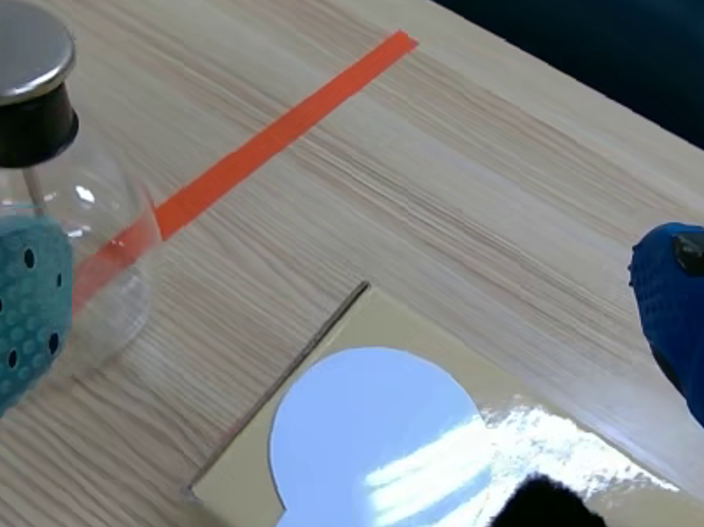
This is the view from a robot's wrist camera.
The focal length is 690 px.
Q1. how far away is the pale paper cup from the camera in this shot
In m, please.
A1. I can't find the pale paper cup in this picture.

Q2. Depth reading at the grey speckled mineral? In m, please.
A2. There isn't a grey speckled mineral in this view.

